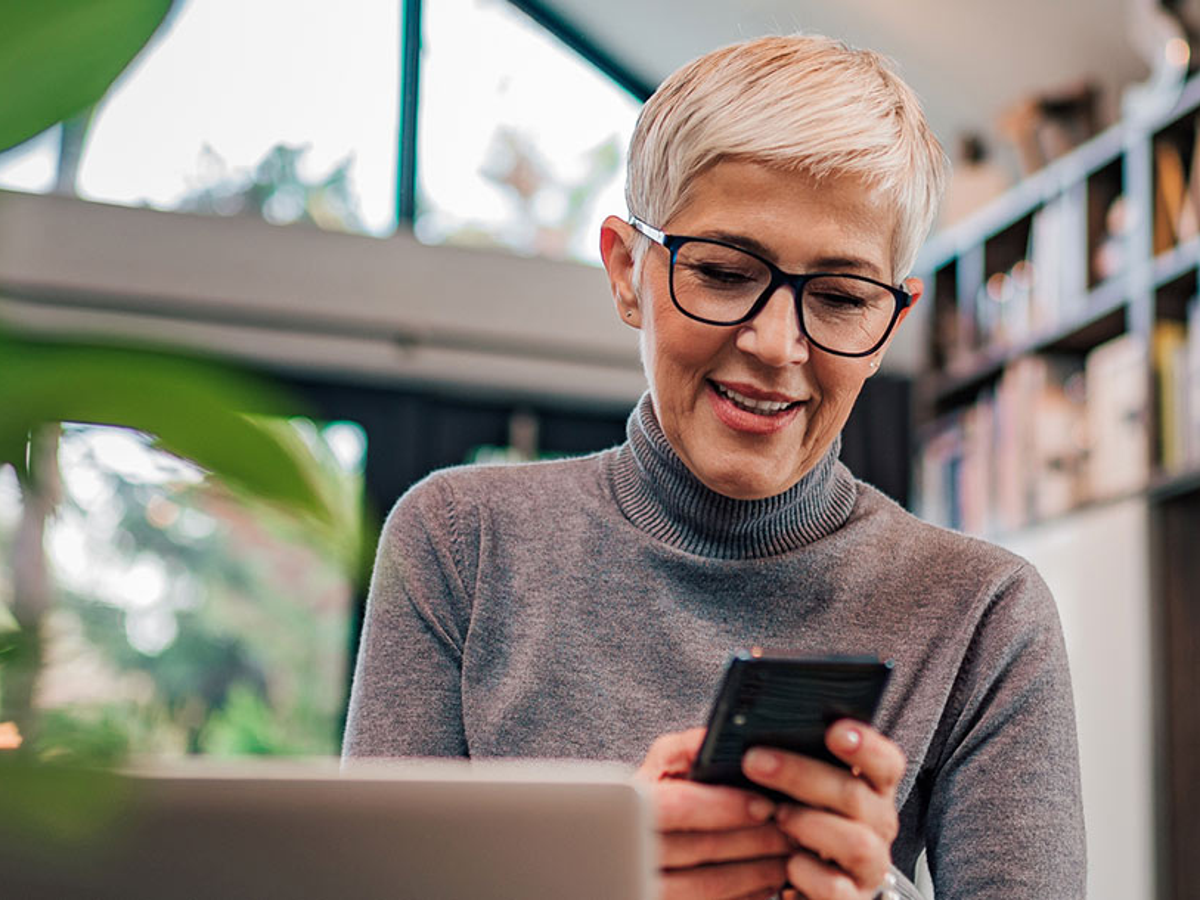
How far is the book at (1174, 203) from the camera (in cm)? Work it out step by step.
Endpoints: (1172, 140), (1172, 249)
Real size ≈ 20.7 cm
Size in the image = 249 - 140 = 109 px
Focal length ≈ 1900 px
Depth = focal length · real size / size in the image = 1900 · 20.7 / 109 = 360.8 cm
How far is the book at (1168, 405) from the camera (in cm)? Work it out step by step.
Endpoints: (1169, 319), (1164, 472)
Real size ≈ 28.0 cm
Size in the image = √((1169 - 1164)² + (472 - 319)²) = 153 px
Depth = focal length · real size / size in the image = 1900 · 28.0 / 153 = 347.7 cm
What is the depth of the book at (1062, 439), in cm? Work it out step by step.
Endpoints: (1058, 358), (1058, 514)
Real size ≈ 31.1 cm
Size in the image = 514 - 358 = 156 px
Depth = focal length · real size / size in the image = 1900 · 31.1 / 156 = 378.8 cm
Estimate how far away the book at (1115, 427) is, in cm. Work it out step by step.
Endpoints: (1115, 337), (1118, 496)
Real size ≈ 30.0 cm
Size in the image = √((1118 - 1115)² + (496 - 337)²) = 159 px
Depth = focal length · real size / size in the image = 1900 · 30.0 / 159 = 358.5 cm
